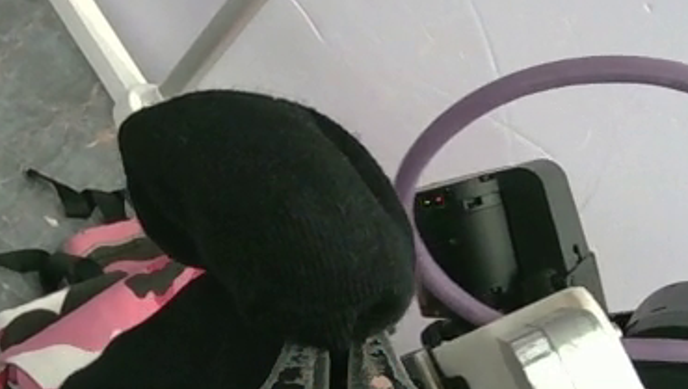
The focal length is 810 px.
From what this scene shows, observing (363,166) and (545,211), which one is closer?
(363,166)

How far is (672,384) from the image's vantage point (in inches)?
10.01

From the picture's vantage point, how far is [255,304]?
4.92 inches

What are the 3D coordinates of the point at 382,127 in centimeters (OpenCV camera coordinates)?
(3.1, -5.3, 65.1)

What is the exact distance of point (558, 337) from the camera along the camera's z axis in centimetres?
20.5

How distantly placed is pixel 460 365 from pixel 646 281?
16.21 inches

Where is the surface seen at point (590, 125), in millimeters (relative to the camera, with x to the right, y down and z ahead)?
(179, -49, 584)

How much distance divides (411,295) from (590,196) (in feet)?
1.639

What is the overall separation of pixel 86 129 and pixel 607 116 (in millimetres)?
398

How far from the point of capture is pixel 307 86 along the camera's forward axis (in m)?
0.669

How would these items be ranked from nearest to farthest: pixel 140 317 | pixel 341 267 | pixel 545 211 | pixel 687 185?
pixel 341 267 < pixel 545 211 < pixel 140 317 < pixel 687 185

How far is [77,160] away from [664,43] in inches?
17.05

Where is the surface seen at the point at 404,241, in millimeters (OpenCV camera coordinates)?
(10, 7, 126)

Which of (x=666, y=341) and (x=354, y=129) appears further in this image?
(x=354, y=129)

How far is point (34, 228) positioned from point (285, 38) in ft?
0.830

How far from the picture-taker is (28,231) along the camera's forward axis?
0.537m

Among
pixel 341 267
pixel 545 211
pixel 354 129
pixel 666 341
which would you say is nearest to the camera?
pixel 341 267

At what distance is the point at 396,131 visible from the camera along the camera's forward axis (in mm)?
646

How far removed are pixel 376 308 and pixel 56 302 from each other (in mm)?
405

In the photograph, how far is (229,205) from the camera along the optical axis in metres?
0.127

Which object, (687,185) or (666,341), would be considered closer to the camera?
(666,341)

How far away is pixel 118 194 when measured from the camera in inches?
23.24

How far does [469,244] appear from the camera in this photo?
306 millimetres
